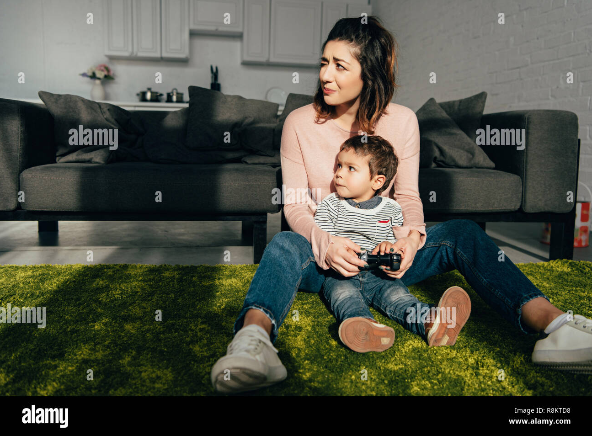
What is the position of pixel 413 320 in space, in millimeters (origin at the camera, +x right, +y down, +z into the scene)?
(287, 251, 1067)

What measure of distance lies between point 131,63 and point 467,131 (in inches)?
168

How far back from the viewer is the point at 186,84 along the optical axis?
17.5ft

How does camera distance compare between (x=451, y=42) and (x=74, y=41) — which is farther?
(x=74, y=41)

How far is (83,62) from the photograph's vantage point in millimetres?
5092

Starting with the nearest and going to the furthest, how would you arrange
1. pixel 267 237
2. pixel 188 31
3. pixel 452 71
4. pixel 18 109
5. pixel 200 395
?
pixel 200 395 → pixel 18 109 → pixel 267 237 → pixel 452 71 → pixel 188 31

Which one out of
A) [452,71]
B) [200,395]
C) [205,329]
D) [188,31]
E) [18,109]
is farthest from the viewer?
[188,31]

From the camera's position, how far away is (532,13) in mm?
3078

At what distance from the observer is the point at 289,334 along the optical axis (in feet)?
3.65

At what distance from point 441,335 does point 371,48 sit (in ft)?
2.60

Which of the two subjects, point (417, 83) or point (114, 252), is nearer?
point (114, 252)

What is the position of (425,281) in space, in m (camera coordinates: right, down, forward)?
(0.47, 0.23, 1.60)

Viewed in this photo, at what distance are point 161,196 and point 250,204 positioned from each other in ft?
1.21

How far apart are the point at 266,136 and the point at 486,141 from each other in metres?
1.13

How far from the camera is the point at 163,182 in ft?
5.99

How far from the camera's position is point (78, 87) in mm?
5120

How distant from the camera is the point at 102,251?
6.79 ft

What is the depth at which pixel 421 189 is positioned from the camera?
190cm

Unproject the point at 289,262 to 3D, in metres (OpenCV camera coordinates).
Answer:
(-0.02, 0.11, 1.03)

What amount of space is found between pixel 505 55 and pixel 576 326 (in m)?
3.09

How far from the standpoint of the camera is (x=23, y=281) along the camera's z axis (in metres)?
1.49

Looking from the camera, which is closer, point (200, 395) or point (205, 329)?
point (200, 395)

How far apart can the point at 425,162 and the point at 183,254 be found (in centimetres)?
123
